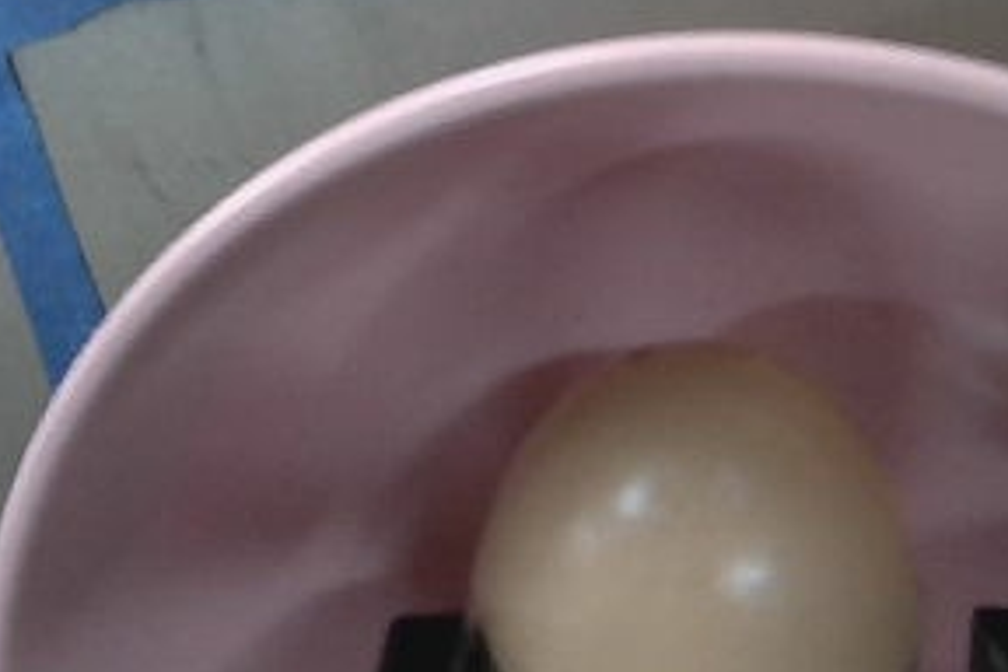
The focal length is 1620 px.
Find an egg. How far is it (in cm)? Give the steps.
Position in the image: (694, 582)
Opposite edges: (488, 649), (915, 649)
Size in pixels = 915 − 488 = 427 px
Real size ≈ 3.9 cm
Distance = focal length × real size ÷ size in pixels = 1620 × 3.9 ÷ 427 = 14.8 cm
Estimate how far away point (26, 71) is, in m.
0.19
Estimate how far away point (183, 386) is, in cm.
13.8
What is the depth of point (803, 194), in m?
0.15
